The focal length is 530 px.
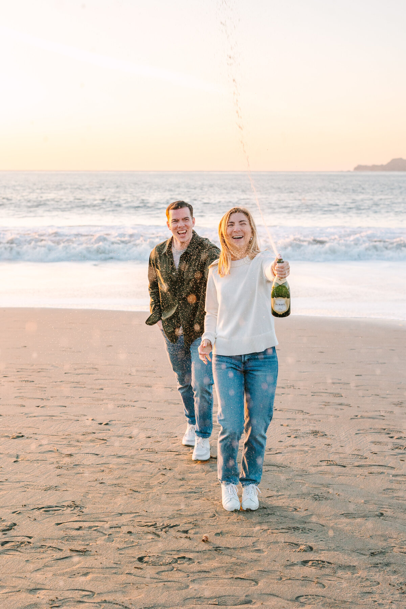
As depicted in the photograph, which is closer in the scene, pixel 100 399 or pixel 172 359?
pixel 172 359

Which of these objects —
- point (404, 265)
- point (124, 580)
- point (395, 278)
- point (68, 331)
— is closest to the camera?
point (124, 580)

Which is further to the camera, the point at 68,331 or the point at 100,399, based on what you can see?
the point at 68,331

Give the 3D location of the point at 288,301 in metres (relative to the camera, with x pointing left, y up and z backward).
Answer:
(-0.50, 0.02, -3.11)

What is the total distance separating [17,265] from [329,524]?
50.0ft

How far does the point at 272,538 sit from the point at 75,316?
678cm

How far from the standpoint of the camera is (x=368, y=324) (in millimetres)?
8555

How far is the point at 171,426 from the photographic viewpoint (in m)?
4.69

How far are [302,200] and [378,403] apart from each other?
4876cm

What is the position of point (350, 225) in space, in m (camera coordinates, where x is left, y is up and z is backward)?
(-9.12, 4.87, -33.00)

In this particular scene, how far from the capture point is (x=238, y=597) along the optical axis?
8.17ft

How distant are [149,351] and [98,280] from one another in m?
6.60

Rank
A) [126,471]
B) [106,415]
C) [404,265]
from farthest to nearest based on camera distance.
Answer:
[404,265] → [106,415] → [126,471]

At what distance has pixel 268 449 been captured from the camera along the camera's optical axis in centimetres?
425

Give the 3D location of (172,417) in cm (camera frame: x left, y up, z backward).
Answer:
(28, -104, -489)

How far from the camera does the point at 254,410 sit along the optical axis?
3.21 metres

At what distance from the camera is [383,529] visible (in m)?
3.08

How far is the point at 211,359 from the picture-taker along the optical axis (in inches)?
146

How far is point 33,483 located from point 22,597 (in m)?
1.18

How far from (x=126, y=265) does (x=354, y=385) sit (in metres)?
11.7

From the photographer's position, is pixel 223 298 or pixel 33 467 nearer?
pixel 223 298

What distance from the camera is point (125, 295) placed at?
11.2 m

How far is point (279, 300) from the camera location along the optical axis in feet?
10.1
